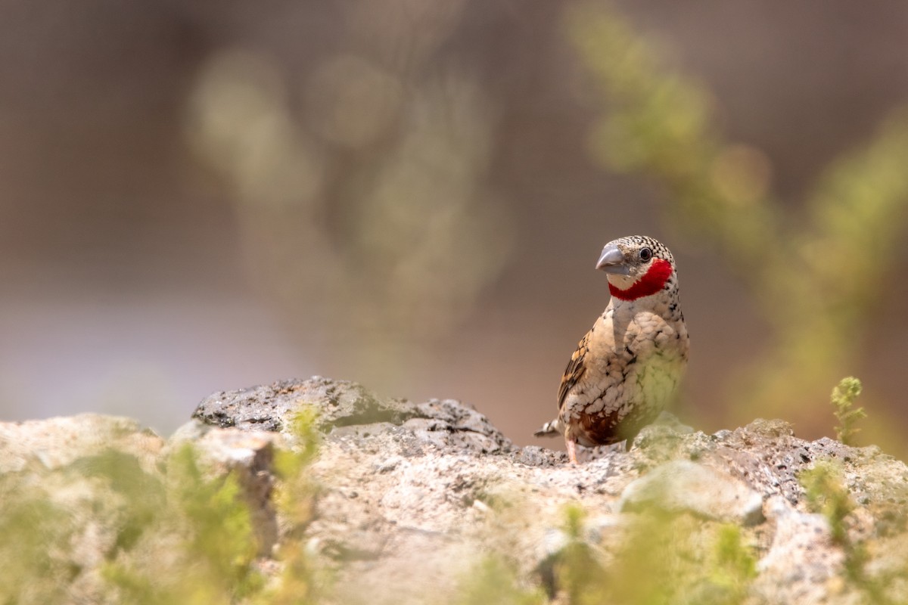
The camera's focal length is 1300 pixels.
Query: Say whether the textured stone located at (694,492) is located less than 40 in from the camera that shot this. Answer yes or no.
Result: yes
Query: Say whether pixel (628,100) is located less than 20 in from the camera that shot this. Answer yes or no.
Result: yes
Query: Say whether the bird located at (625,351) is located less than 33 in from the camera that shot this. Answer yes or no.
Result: yes
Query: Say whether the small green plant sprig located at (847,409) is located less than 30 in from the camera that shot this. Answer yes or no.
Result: yes
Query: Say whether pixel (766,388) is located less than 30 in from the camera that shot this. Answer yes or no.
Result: yes
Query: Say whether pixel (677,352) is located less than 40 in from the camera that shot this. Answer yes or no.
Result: yes
